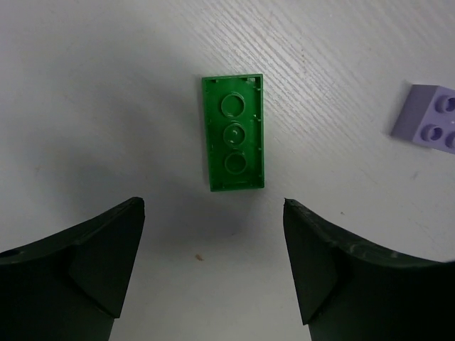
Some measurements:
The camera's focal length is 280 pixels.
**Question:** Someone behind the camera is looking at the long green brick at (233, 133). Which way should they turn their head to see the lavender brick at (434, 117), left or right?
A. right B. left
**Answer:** A

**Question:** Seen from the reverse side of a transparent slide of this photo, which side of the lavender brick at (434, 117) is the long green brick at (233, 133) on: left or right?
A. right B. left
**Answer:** A

